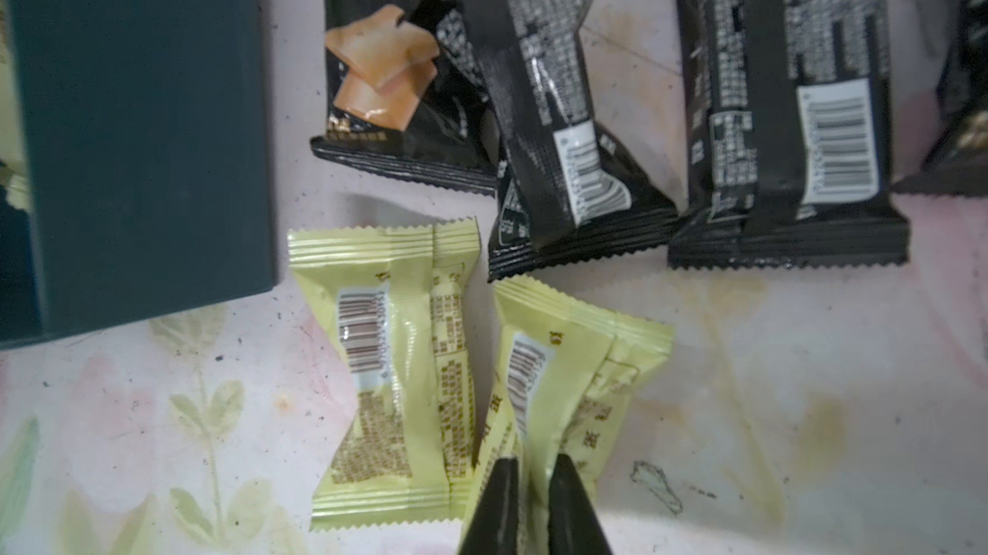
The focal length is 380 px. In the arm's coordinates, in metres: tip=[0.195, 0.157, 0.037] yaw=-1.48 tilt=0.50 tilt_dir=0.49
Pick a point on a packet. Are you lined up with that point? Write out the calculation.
Packet: pixel (383, 280)
Spot straight below the gripper: (529, 479)
Error right in the image: about -0.043 m
Error up in the image: about 0.045 m
Image right, in the arm's axes = (cos(yaw), sin(yaw)) = (cos(-1.48), sin(-1.48)) = (0.091, -0.996)
Image up, in the arm's axes = (-sin(yaw), cos(yaw)) = (0.996, 0.091)
Move = error right * image right + error up * image up = -0.043 * (0.091, -0.996) + 0.045 * (0.996, 0.091) = (0.041, 0.047) m
New position = tip + move = (0.195, 0.157) + (0.041, 0.047) = (0.236, 0.204) m
Length of the move = sqrt(0.041^2 + 0.047^2) = 0.062 m
Lined up (within 0.02 m)? 0.062 >= 0.02, so no
